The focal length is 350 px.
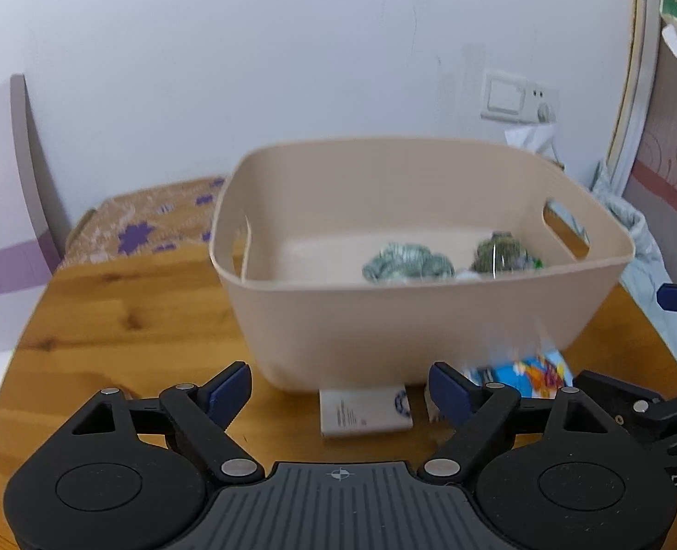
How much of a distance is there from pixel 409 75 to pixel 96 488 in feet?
1.889

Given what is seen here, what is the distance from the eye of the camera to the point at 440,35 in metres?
0.426

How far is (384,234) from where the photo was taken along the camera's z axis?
0.368m

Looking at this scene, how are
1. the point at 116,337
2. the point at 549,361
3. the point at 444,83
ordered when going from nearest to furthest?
the point at 549,361
the point at 116,337
the point at 444,83

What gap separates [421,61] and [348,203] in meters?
0.310

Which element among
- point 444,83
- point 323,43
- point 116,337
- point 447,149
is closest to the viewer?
point 116,337

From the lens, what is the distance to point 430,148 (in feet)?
1.036

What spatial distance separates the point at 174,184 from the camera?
52.0cm

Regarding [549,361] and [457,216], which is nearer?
[549,361]

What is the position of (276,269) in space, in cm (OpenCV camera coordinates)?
(-6.1, -0.5, 33.7)

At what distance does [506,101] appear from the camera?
0.504 meters

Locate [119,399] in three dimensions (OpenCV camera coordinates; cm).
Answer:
(-6.5, 3.6, 8.1)

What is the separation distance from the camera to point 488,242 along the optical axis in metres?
0.319

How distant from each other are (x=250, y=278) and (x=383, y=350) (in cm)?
12.0

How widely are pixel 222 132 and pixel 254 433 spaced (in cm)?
44.9

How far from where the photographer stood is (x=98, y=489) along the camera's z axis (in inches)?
1.72

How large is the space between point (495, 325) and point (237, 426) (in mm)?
184

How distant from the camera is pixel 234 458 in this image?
63 mm

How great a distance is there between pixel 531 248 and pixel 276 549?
1.199ft

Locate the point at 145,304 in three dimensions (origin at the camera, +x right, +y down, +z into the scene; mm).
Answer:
(-196, 29, 310)

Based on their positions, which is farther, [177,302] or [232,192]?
[177,302]

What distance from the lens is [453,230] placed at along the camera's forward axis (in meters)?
0.372

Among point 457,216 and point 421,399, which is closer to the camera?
point 421,399
